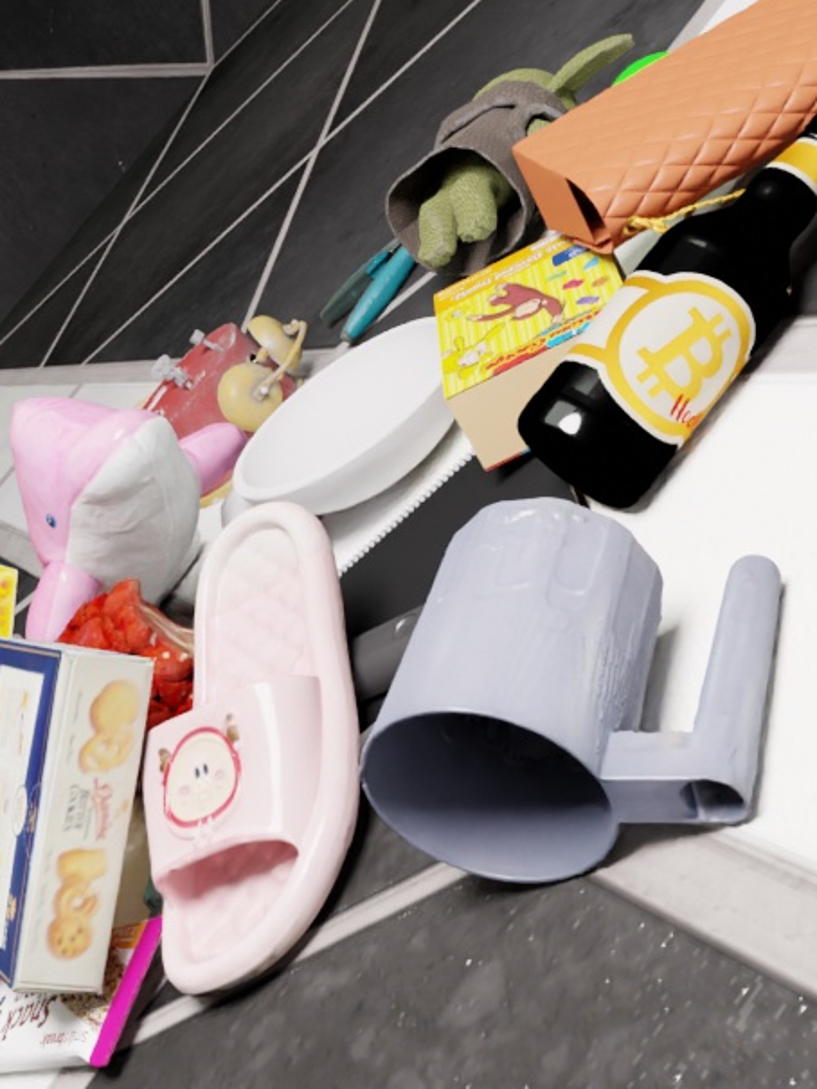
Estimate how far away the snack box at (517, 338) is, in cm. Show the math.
Endpoints: (608, 255), (485, 469)
True span ≈ 11.5 cm
Span in the image = √((608 - 485)² + (469 - 255)²) = 247 px
Focal length ≈ 1650 px
Distance = focal length × true span / span in the image = 1650 × 11.5 / 247 = 76.8 cm
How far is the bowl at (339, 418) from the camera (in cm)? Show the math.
Endpoints: (227, 512), (440, 370)
True span ≈ 13.8 cm
Span in the image = √((440 - 227)² + (512 - 370)²) = 256 px
Distance = focal length × true span / span in the image = 1650 × 13.8 / 256 = 88.9 cm
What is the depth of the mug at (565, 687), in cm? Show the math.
Endpoints: (368, 735), (764, 732)
True span ≈ 13.1 cm
Span in the image = √((764 - 368)² + (735 - 732)²) = 396 px
Distance = focal length × true span / span in the image = 1650 × 13.1 / 396 = 54.6 cm
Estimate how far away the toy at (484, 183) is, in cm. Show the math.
Endpoints: (623, 33), (433, 272)
True span ≈ 18.2 cm
Span in the image = √((623 - 433)² + (272 - 33)²) = 305 px
Distance = focal length × true span / span in the image = 1650 × 18.2 / 305 = 98.5 cm
